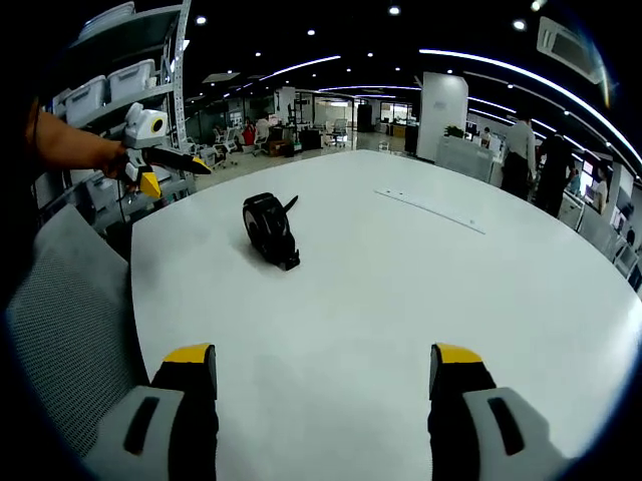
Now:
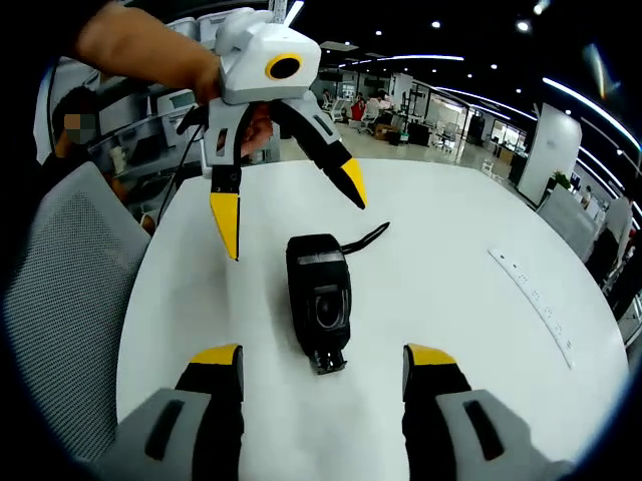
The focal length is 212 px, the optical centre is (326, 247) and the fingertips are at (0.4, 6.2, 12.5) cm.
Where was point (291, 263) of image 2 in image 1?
[249, 207]
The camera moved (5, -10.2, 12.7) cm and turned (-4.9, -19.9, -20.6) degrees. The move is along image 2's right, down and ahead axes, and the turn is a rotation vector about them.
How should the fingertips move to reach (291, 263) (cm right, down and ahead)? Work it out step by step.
In image 1: (249, 207)
Lens distortion: small
With the camera's turn undone = (249, 207) rotated by (4.9, 19.9, 20.6) degrees = (345, 179)
Disparity in y = 179 - 263 = -84 px
Pixels from centre = 179 - 247 = -68 px
Depth = (focal length × move down - pixels from centre × move ahead) / disparity = (212 × (-10.2) - (-68) × 12.7) / (-84) = (-2162.4 - (-863.6)) / (-84) = -1298.8 / (-84) = 15.5 cm
Right of the camera = (x - centre x) × depth / focal length = (291 - 326) × 15.5 / 212 = -2.6 cm
Down from the camera = (y - centre y) × depth / focal length = (263 - 247) × 15.5 / 212 = 1.2 cm
Offset = (right, down, depth) - fingertips = (-2.6, 1.2, 15.5) - (0.4, 6.2, 12.5) = (-3.0, -5.0, 3.0) cm
Between the fingers? no
